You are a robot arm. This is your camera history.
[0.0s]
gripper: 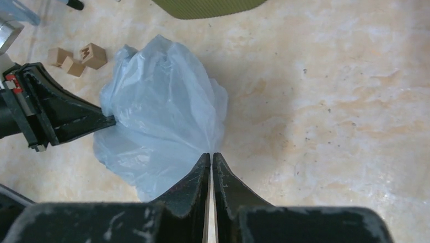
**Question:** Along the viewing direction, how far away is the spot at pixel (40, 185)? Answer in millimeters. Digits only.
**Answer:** 460

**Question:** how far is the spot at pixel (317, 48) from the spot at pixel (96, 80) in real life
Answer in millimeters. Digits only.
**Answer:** 373

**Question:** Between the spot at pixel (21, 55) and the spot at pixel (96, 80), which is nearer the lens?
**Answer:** spot at pixel (96, 80)

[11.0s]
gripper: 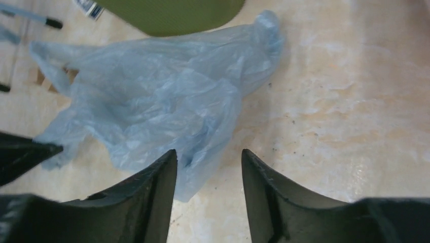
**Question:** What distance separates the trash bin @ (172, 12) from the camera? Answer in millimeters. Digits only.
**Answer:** 279

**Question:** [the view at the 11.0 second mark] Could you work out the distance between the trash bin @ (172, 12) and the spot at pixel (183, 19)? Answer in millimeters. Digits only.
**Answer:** 19

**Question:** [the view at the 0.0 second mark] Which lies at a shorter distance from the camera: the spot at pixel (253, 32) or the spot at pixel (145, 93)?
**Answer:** spot at pixel (145, 93)

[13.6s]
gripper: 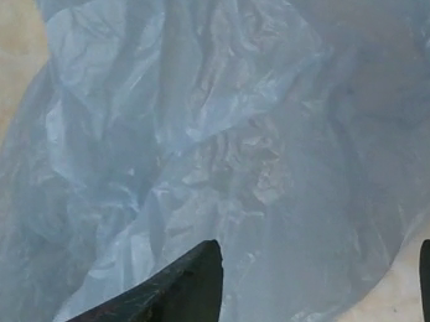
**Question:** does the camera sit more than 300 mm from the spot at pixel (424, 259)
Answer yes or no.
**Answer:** no

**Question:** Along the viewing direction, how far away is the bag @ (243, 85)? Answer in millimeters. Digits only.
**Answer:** 241

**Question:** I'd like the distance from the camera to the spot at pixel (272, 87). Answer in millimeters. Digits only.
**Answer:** 233

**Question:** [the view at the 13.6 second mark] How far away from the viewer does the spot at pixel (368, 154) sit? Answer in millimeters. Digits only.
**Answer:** 217

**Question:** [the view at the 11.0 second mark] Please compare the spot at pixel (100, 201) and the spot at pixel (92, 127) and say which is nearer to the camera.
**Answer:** spot at pixel (100, 201)

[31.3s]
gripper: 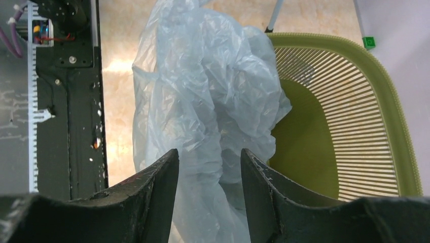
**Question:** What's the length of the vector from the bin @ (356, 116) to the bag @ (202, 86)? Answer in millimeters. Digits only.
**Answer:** 226

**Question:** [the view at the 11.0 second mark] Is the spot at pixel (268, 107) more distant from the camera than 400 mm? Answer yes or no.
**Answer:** no

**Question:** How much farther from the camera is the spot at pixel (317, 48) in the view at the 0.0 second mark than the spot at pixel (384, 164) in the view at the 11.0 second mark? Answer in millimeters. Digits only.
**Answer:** 58

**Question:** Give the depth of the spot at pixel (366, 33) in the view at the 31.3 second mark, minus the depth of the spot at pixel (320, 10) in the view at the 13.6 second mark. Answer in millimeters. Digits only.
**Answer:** 428

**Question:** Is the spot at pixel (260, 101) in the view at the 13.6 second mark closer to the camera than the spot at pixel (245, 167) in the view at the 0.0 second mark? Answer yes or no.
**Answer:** yes

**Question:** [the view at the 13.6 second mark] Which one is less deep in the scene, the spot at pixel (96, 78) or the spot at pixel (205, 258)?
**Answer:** spot at pixel (205, 258)

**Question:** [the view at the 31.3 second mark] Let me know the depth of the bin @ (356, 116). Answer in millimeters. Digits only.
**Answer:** 283

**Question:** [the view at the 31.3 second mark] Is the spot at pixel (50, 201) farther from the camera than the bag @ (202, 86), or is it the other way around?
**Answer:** bag @ (202, 86)

